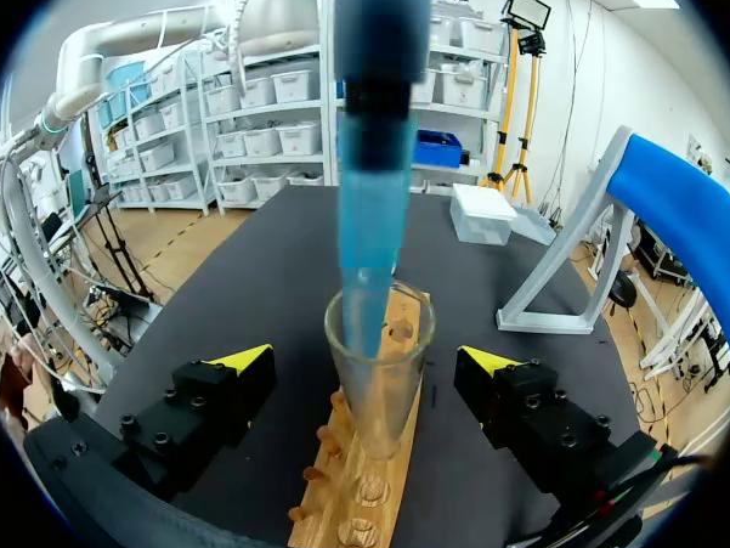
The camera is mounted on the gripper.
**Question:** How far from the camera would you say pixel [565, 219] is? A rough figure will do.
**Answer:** It's 206 cm away.

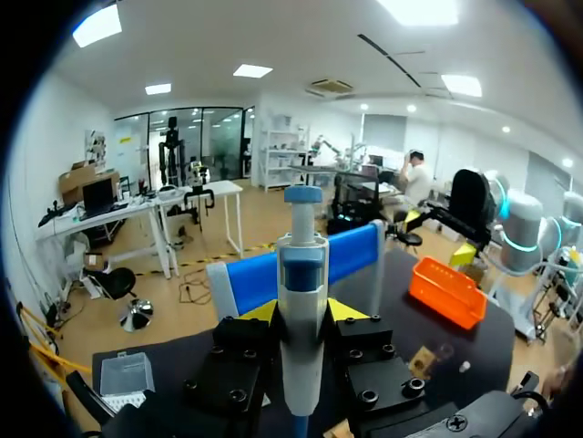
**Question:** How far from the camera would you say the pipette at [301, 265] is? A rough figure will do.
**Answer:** It's 9 cm away.

